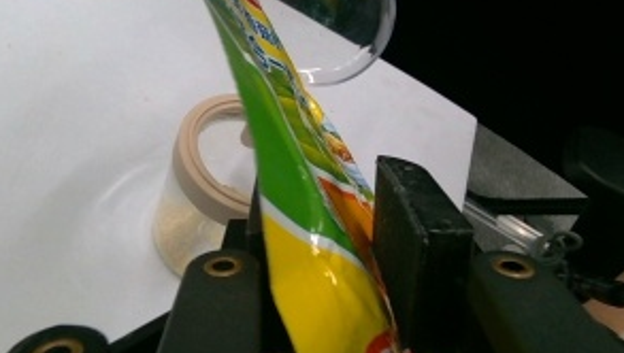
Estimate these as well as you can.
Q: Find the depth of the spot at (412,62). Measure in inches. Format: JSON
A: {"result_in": 51.0}
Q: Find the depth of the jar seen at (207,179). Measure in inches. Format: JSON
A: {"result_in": 8.5}
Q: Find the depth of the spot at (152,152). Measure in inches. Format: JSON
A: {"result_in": 12.8}
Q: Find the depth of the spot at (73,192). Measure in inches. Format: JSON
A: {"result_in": 11.2}
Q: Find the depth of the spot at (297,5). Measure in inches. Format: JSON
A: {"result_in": 9.6}
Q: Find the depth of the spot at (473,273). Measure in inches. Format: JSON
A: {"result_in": 3.0}
